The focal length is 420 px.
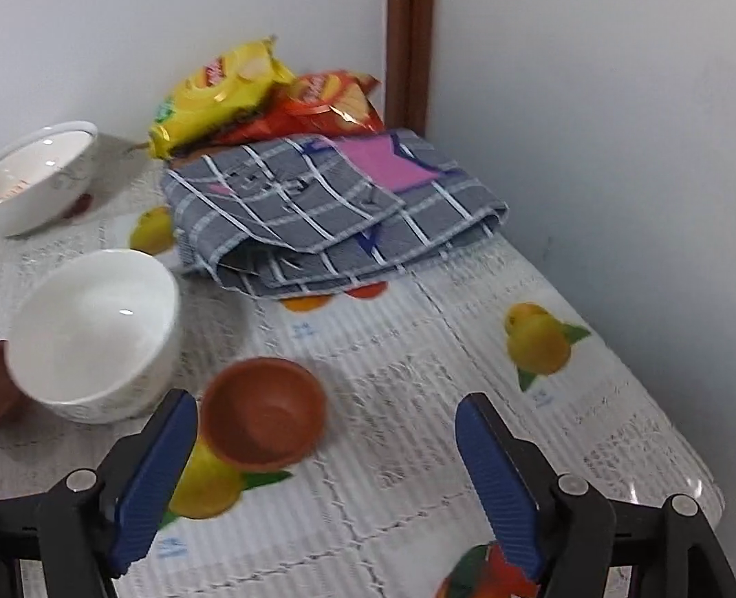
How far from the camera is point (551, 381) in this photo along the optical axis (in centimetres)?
27.5

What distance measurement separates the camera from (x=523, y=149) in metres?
0.48

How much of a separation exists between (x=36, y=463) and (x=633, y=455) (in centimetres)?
39.6

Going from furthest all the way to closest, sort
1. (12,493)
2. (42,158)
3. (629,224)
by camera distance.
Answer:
1. (42,158)
2. (629,224)
3. (12,493)

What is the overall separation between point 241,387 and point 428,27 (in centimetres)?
55.7

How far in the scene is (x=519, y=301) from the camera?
325 mm

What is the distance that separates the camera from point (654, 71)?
0.28 metres

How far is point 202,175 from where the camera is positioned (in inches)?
14.03

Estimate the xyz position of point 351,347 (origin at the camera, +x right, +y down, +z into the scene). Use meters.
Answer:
(-0.011, 0.033, 0.288)

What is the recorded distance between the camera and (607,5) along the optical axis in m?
0.29

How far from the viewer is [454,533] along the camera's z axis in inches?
8.03

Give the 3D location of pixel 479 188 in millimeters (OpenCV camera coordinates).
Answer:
(96, -93, 346)

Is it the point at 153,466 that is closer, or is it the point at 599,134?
the point at 153,466

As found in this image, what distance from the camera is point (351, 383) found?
26.9 centimetres

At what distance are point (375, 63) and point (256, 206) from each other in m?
0.40

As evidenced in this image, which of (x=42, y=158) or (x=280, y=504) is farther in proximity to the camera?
(x=42, y=158)

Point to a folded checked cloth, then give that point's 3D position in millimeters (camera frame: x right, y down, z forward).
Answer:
(325, 208), at (-36, -77, 351)

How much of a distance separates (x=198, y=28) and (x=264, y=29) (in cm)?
9.2
